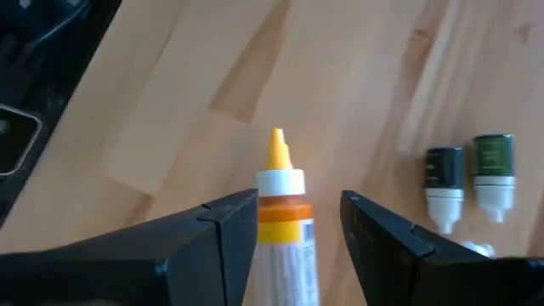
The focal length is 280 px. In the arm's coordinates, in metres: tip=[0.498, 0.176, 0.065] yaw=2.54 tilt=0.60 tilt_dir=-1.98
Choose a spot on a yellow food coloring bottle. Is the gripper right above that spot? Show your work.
Yellow food coloring bottle: pixel (285, 229)
Where the gripper would land: (306, 204)
Offset right in the image: about -0.010 m
Offset up in the image: about -0.013 m
Image right, in the arm's axes = (cos(yaw), sin(yaw)) = (cos(2.54), sin(2.54)) = (-0.824, 0.566)
Image up, in the arm's axes = (-sin(yaw), cos(yaw)) = (-0.566, -0.824)
Move = offset right * image right + offset up * image up = -0.010 * (-0.824, 0.566) + (-0.013) * (-0.566, -0.824) = (0.016, 0.005) m
New position = tip + move = (0.498, 0.176) + (0.016, 0.005) = (0.514, 0.181) m
Distance to move = sqrt(0.016^2 + 0.005^2) = 0.017 m
Lined up (within 0.02 m)? 0.017 < 0.02, so yes
